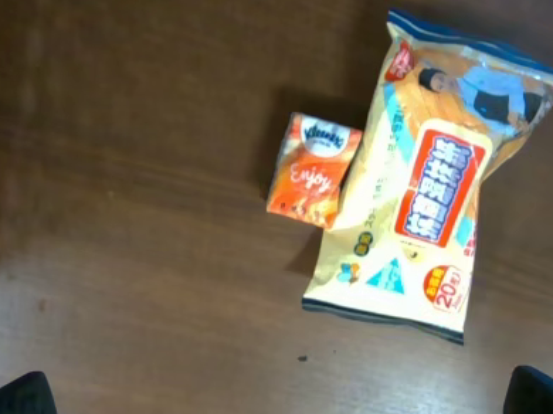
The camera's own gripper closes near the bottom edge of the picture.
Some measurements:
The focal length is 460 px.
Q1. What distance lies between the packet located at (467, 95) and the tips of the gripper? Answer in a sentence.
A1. That's about 27.5 centimeters.

